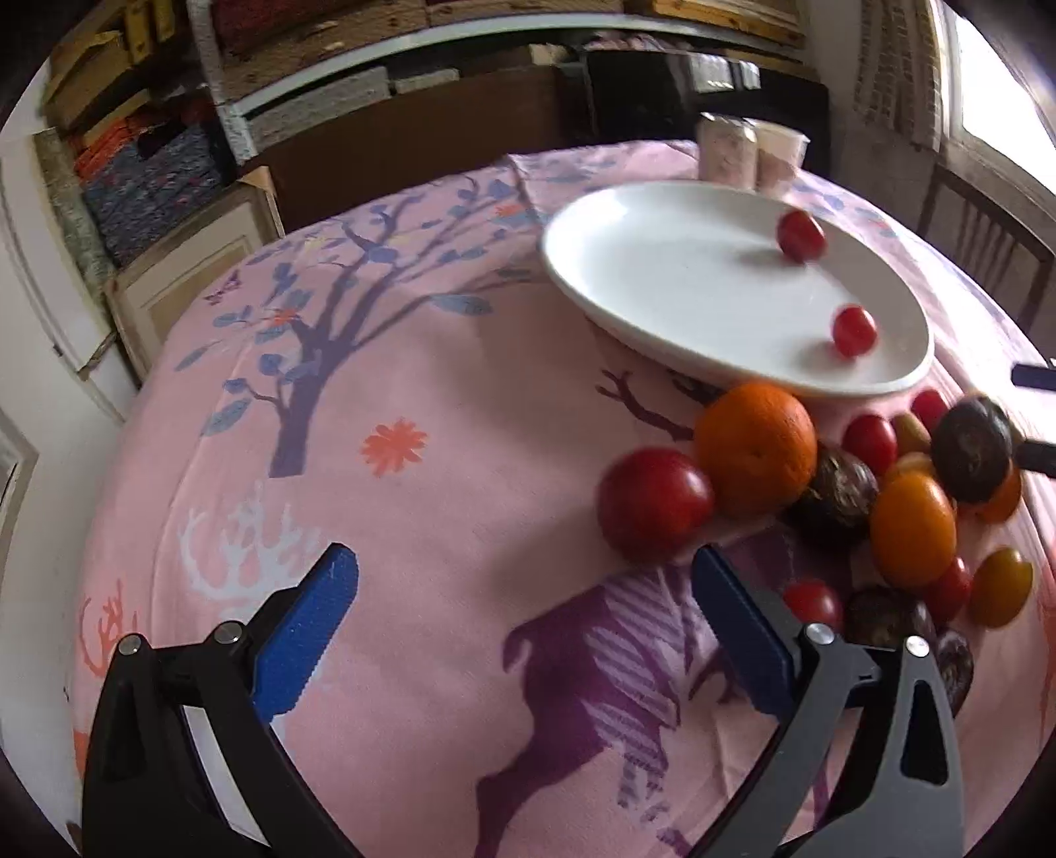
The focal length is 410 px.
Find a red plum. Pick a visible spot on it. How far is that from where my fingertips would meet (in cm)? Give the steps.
Where the fingertips would meet: at (521, 541), depth ≈ 13.1 cm
Red plum: at (654, 505), depth ≈ 11.6 cm
Forward = object depth - fingertip depth = 11.6 - 13.1 = -1.5 cm
Right of the fingertips ≈ 4.0 cm
Down from the fingertips ≈ -1.4 cm
Distance = √(forward² + right² + down²) = √((-1.5)² + 4.0² + (-1.4)²) = 4.5 cm
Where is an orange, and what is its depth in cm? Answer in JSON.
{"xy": [756, 449], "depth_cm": 11.6}
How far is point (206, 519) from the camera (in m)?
0.17
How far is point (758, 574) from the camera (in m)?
0.12
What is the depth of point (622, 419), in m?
0.18
